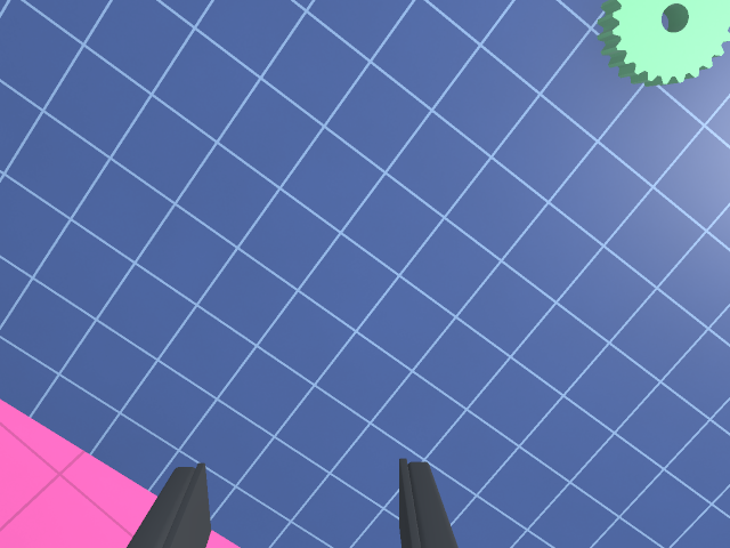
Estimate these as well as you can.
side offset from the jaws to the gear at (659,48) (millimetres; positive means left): -102
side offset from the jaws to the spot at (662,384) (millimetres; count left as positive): -120
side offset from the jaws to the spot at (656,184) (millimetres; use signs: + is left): -111
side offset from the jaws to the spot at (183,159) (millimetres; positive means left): +45
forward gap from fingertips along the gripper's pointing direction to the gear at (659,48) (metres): 0.090
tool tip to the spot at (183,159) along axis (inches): 4.0
